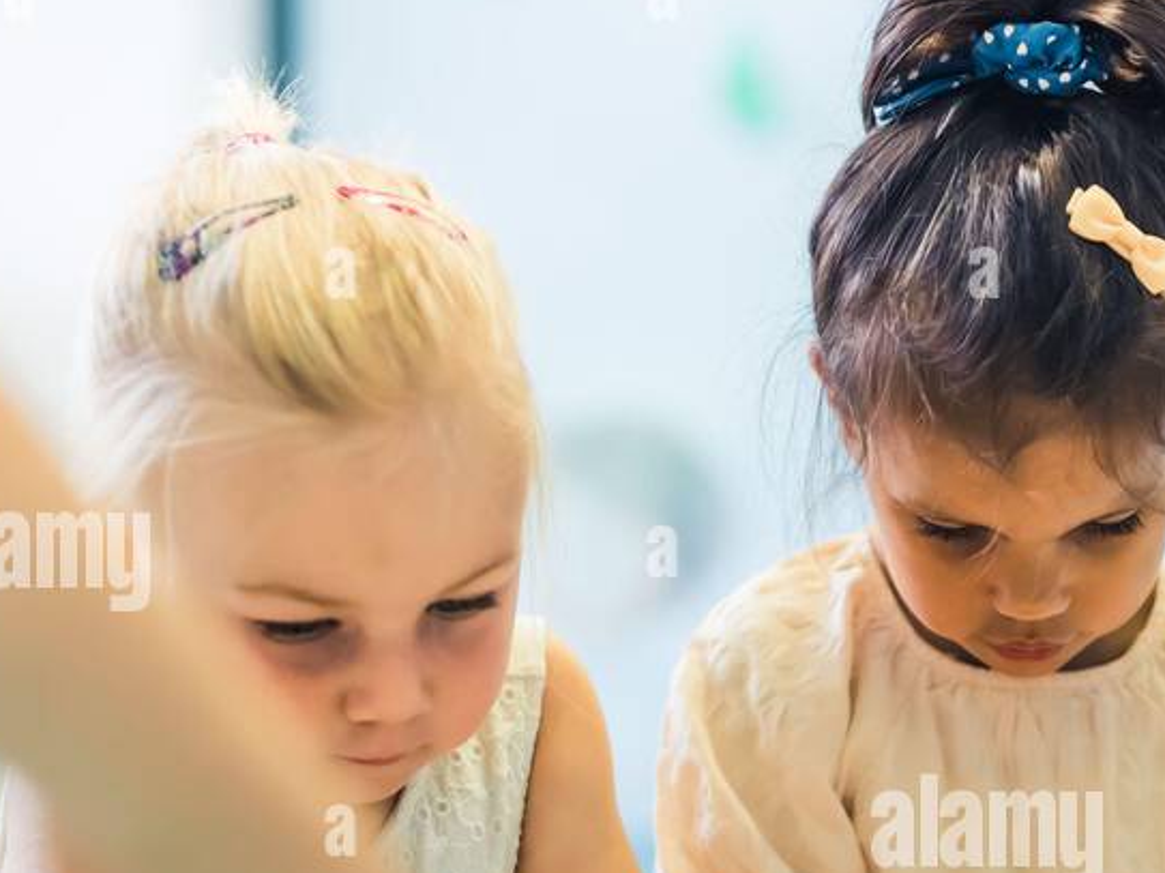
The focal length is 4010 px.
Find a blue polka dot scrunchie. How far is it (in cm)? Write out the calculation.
Location: (998, 58)
Opposite edges: (872, 104), (1099, 50)
Size in pixels = sqrt((1099 - 872)**2 + (104 - 50)**2) = 233 px
Physical size ~ 8.4 cm
Distance from the camera = focal length * physical size / size in pixels = 4010 * 8.4 / 233 = 144.6 cm
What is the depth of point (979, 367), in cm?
138.6
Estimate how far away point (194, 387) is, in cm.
131.9
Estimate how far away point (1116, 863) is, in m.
1.49
